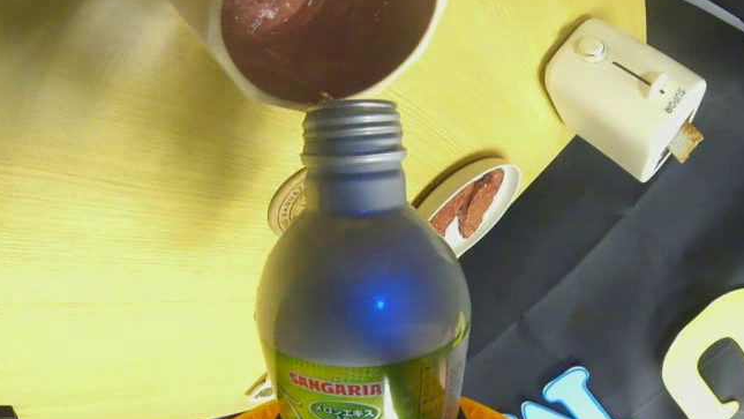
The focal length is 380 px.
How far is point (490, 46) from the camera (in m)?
0.301
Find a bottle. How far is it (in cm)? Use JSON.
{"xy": [360, 297], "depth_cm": 8.6}
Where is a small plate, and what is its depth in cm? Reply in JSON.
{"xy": [483, 166], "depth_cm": 43.9}
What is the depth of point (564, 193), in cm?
66.8
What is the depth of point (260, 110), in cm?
24.2
